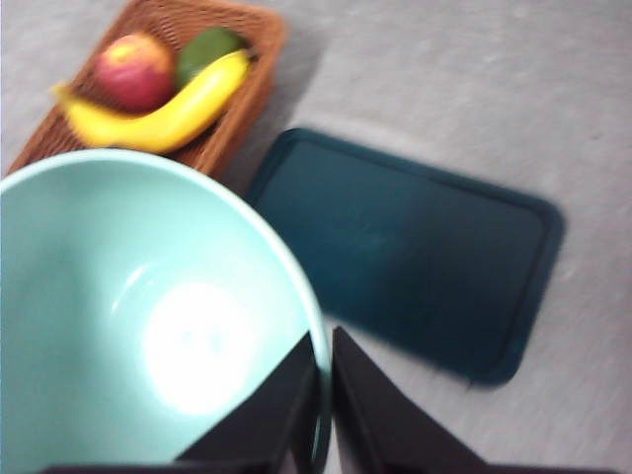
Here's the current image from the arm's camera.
Has the green fruit at pixel (x=208, y=49) got more than 30 in of space between it and the camera? Answer in JSON.

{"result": false}

Has the surface at (x=451, y=152) got more than 30 in of space between it and the camera? Answer in JSON.

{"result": false}

Has the surface at (x=386, y=237) got more than 10 in of space between it and the camera? Answer in JSON.

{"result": true}

Has the surface at (x=223, y=143) got more than 10 in of space between it and the camera? Answer in JSON.

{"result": true}

Has the surface at (x=596, y=167) got more than 9 in of space between it and the camera? Answer in JSON.

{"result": true}

Has the surface at (x=309, y=393) got more than 2.4 in of space between it and the camera? Answer in JSON.

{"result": true}

Depth to the surface at (x=496, y=233), please. [inches] Answer in JSON.

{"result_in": 14.2}

